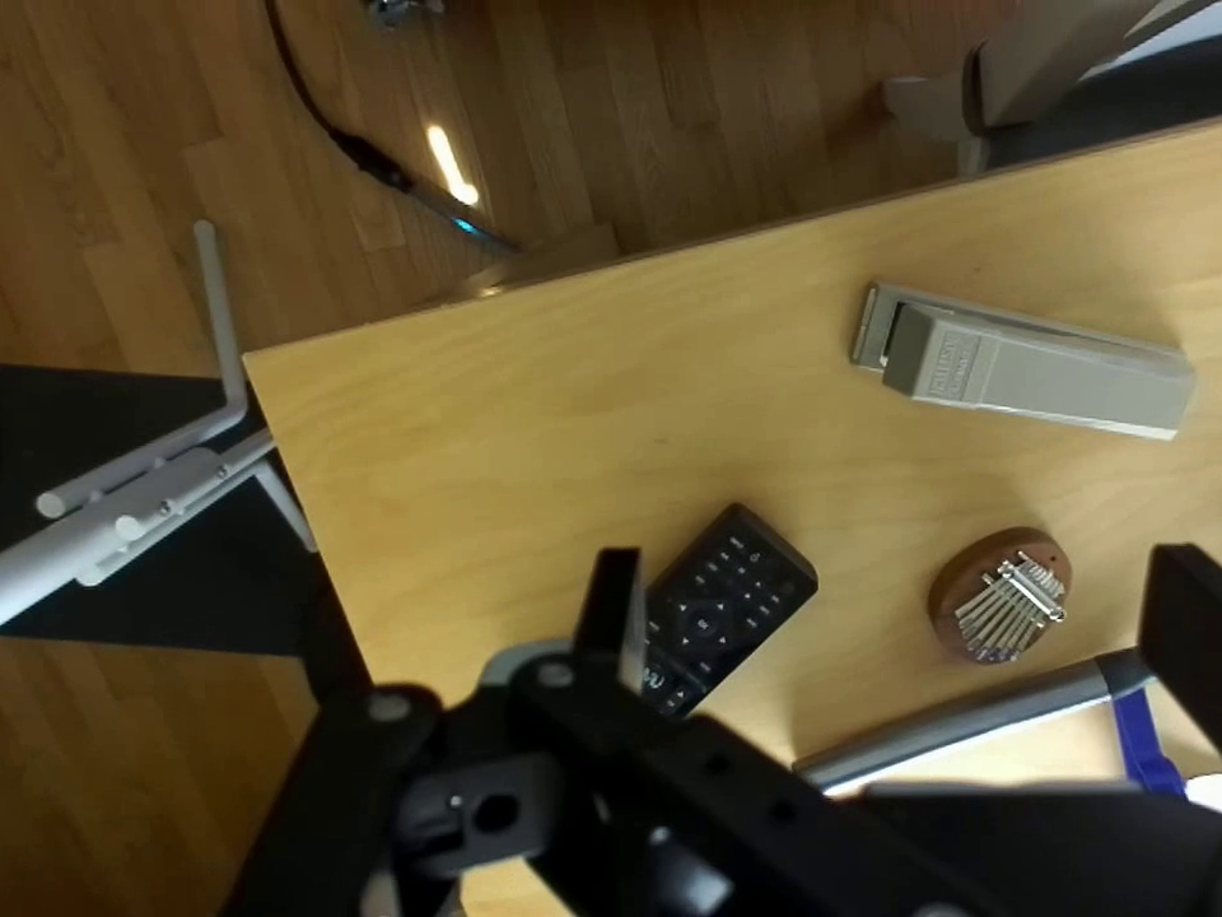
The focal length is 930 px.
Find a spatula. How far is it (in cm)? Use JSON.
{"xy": [970, 726], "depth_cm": 45.6}
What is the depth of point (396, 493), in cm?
43.7
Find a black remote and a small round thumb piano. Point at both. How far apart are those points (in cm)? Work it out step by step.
Black remote: pixel (735, 599), depth ≈ 42.2 cm
Small round thumb piano: pixel (1002, 596), depth ≈ 42.6 cm
Difference across the image ≈ 12.2 cm
Depth difference = 42.6 − 42.2 = 0.4 cm
Total distance = √(difference across the image² + depth difference²) = √(12.2² + 0.4²) = 12.2 cm
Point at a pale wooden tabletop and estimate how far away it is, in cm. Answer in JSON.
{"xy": [512, 447], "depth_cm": 42.8}
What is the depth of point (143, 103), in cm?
109.2
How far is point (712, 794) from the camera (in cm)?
8.7
